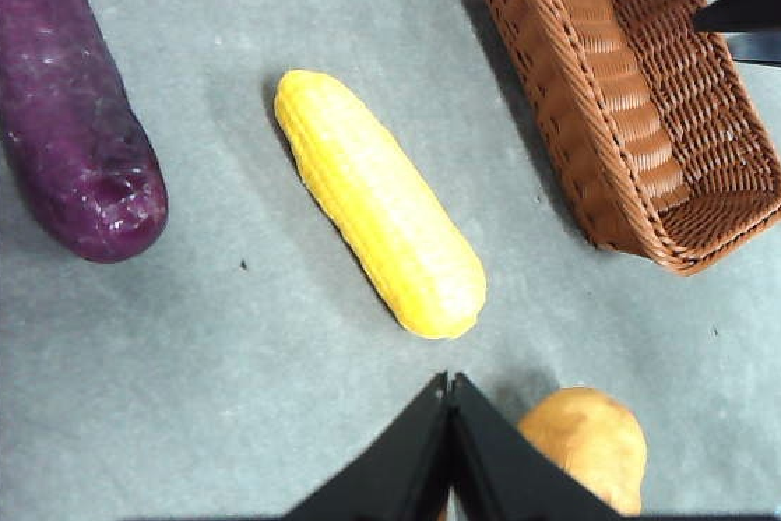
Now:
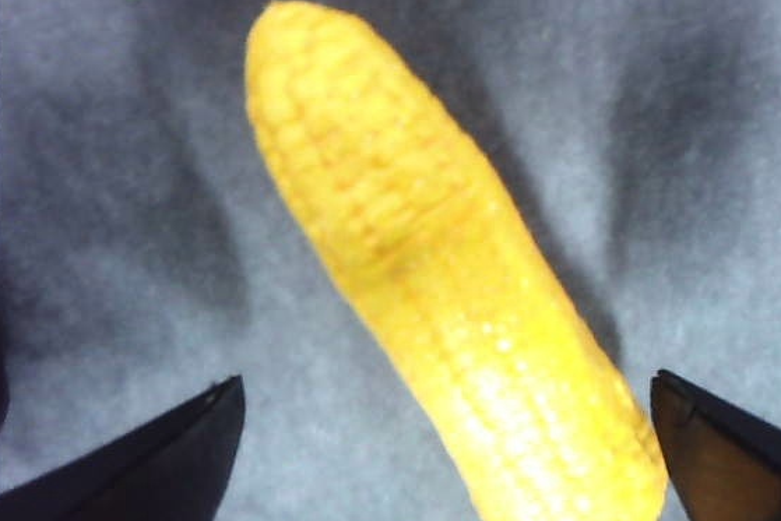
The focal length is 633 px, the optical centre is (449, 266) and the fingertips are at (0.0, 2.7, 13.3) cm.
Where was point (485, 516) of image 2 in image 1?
[396, 304]
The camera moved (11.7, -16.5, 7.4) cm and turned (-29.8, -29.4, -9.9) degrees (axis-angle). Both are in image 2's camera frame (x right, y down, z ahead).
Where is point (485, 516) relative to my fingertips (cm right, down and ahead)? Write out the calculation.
Same point in image 1: (396, 304)
Lens distortion: small
With the camera's turn undone = (396, 304) rotated by (29.8, 29.4, 9.9) degrees = (788, -48)
Disparity in y = -48 - 516 = -564 px
Pixels from centre = -48 - 266 = -314 px
Depth = (focal length * move down - pixels from centre * move ahead) / disparity = (633 * (-16.5) - (-314) * 7.4) / (-564) = (-10444.5 - (-2323.6)) / (-564) = -8120.9 / (-564) = 14.4 cm
Right of the camera = (x - centre x) * depth / focal length = (485 - 449) * 14.4 / 633 = 0.8 cm
Down from the camera = (y - centre y) * depth / focal length = (516 - 266) * 14.4 / 633 = 5.7 cm
Offset = (right, down, depth) - fingertips = (0.8, 5.7, 14.4) - (0.0, 2.7, 13.3) = (0.8, 3.0, 1.1) cm
Between the fingers? no
